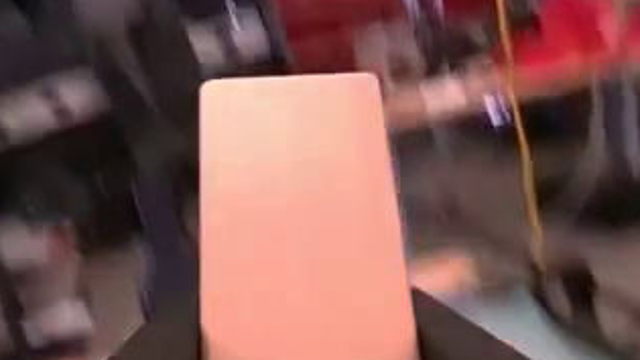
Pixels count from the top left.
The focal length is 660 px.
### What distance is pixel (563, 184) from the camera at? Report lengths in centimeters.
It's roughly 322.4 centimeters from the lens.

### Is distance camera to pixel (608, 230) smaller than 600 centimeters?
Yep.

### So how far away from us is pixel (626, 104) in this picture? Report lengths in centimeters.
Around 316.1 centimeters.

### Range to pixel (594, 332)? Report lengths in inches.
Maybe 26.4 inches.

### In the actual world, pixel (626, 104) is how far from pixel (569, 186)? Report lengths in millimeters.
I get 427 millimeters.

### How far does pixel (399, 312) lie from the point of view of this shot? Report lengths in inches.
Maybe 3.7 inches.

